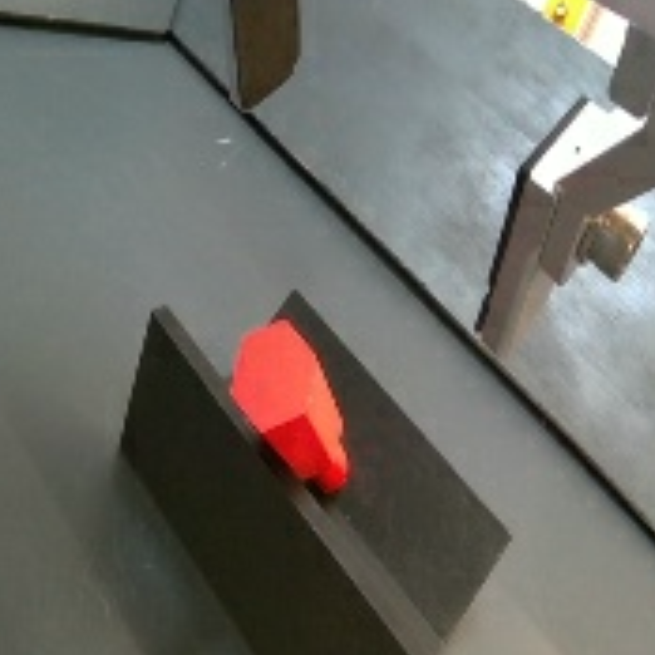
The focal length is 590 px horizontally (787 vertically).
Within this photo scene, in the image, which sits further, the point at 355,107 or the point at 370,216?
the point at 355,107

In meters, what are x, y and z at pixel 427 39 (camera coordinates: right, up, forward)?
(0.078, 0.170, 0.455)

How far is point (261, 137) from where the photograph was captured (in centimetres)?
45.7

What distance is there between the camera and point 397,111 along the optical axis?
44.0cm

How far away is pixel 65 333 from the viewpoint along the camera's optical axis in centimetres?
24.3

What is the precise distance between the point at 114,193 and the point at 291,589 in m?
0.21

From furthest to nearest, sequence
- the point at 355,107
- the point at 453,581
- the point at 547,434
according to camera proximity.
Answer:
the point at 355,107 → the point at 547,434 → the point at 453,581

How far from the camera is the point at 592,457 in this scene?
0.35m

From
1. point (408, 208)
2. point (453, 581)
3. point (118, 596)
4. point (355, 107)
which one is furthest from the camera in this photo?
point (355, 107)

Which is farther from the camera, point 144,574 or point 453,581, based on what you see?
point 453,581

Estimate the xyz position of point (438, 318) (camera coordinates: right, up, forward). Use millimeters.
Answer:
(75, 5, 396)

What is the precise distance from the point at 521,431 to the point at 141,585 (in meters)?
0.24

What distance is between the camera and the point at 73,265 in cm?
27.1

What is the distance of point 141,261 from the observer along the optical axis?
0.29 metres

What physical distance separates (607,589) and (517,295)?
232 mm

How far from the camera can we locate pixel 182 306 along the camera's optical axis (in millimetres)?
287

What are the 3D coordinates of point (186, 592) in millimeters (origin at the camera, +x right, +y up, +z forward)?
(-46, -65, 196)

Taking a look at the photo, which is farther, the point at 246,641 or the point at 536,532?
the point at 536,532

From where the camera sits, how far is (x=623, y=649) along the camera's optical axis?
0.885ft

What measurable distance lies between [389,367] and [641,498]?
15.9 centimetres

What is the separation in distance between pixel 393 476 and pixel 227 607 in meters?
0.07

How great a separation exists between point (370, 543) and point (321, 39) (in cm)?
33.8

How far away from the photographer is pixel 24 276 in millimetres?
253
